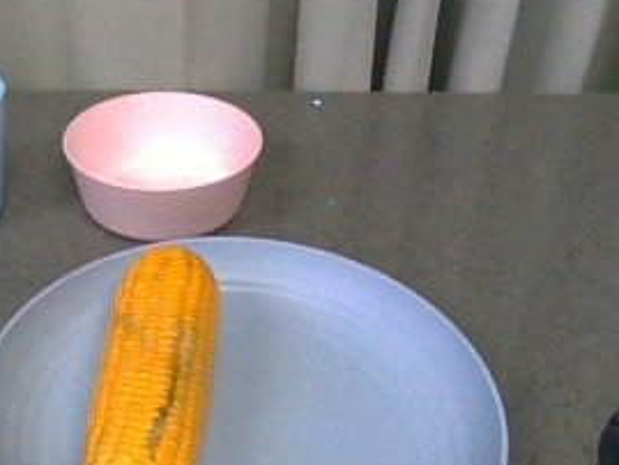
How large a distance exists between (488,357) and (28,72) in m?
0.441

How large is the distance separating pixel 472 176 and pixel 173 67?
23.9 centimetres

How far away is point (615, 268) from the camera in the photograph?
56.2 centimetres

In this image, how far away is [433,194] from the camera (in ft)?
2.013

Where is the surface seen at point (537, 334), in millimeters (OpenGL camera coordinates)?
(115, -53, -501)

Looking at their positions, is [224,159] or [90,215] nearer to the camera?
[90,215]

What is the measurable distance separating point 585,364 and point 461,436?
10.5cm

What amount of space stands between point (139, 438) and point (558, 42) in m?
0.522

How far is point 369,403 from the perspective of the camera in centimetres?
43.3

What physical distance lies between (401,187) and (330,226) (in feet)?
0.236

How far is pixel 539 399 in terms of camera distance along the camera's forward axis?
1.507ft

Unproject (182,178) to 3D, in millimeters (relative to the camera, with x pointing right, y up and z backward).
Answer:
(-84, 36, -599)

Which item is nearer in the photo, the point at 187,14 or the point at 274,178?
the point at 274,178

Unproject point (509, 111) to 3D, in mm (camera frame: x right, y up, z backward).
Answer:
(148, 92, -732)

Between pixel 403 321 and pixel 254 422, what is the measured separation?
3.66 inches

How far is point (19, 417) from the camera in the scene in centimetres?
38.8

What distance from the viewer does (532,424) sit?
443 mm

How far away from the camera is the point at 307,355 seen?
1.503 ft

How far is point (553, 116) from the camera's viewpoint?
28.70 inches

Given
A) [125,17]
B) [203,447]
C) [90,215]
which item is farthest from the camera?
[125,17]

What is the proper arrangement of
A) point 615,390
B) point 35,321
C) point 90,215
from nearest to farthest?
point 35,321 → point 615,390 → point 90,215

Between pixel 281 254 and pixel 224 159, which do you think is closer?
pixel 281 254

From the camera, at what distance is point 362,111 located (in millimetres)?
714
